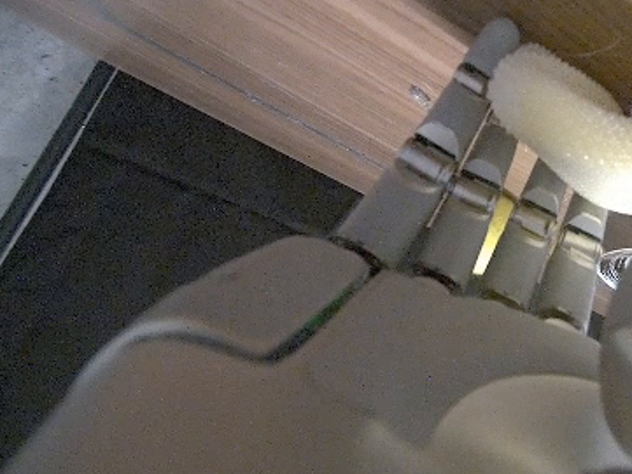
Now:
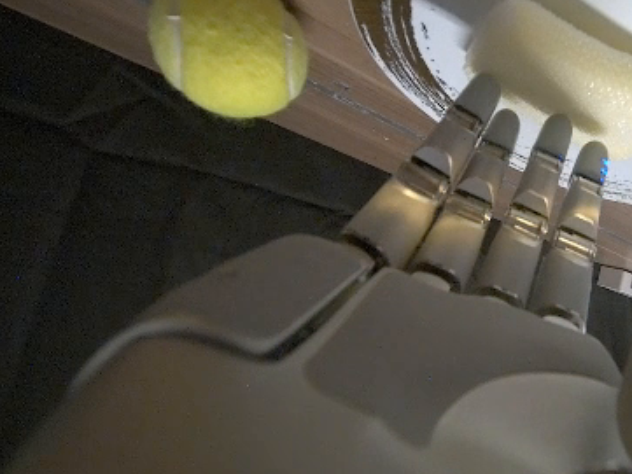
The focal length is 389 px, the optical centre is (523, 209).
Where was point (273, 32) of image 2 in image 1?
hidden
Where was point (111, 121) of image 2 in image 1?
hidden
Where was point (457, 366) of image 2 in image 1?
on the gripper
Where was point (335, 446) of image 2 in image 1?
on the gripper
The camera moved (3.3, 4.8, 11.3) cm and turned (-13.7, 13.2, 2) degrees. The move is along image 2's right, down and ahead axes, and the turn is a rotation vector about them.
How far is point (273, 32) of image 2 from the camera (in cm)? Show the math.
In image 1: hidden, so can't triangulate
Depth by eye ≈ 18.7 cm
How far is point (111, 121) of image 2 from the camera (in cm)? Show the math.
In image 1: hidden, so can't triangulate
Depth by eye ≈ 43.9 cm
